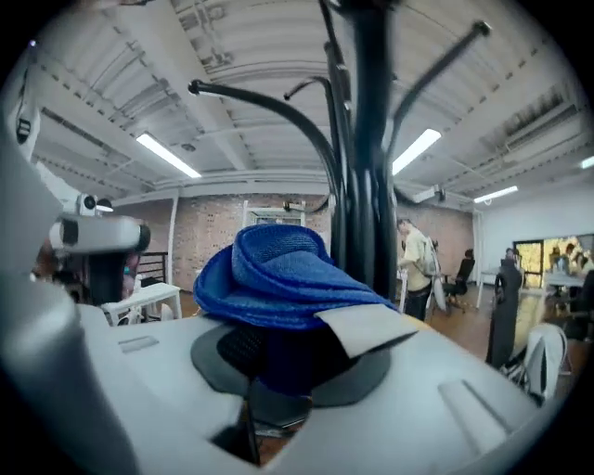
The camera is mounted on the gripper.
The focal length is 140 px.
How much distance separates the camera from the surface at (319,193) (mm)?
Approximately 2630 mm.
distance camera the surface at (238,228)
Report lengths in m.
Maybe 2.616 m.
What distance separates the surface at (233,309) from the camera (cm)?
About 6.9 cm.
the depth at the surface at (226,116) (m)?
The camera is 1.321 m from the surface at (226,116).
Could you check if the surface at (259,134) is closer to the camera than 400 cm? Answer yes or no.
yes
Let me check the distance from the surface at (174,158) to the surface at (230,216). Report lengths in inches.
The distance is about 58.5 in.
